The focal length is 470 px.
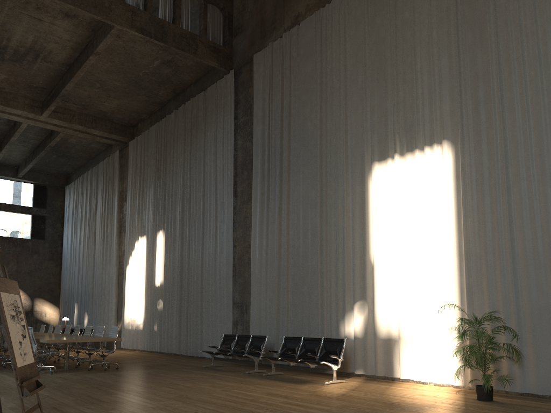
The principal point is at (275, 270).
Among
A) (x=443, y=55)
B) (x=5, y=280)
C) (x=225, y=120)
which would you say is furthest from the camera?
(x=225, y=120)

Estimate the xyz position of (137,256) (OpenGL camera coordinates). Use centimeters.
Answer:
(-543, 54, -1861)

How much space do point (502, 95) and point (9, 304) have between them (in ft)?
25.7

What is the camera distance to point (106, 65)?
50.0ft

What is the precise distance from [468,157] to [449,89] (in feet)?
4.64

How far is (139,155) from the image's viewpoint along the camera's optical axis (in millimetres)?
19042

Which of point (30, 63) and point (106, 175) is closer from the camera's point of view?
point (30, 63)

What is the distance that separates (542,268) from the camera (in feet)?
23.6

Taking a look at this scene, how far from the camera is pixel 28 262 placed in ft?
84.4

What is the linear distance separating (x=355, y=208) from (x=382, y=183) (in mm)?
802

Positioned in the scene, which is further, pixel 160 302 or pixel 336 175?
pixel 160 302

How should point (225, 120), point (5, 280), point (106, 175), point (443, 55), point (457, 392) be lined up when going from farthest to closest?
1. point (106, 175)
2. point (225, 120)
3. point (443, 55)
4. point (457, 392)
5. point (5, 280)

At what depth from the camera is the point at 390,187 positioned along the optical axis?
9.46m

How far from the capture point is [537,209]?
288 inches

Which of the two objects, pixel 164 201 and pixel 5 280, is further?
pixel 164 201

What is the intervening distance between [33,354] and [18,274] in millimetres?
23769

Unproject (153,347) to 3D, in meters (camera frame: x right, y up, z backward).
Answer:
(-4.38, -2.78, -16.99)

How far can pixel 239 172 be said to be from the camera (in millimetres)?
13879

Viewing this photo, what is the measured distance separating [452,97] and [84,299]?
1945cm

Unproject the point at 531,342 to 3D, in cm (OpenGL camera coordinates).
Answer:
(392, -110, -724)

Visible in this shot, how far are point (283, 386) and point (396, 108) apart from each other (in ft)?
19.2

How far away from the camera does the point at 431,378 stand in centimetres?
854

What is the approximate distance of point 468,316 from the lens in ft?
26.1
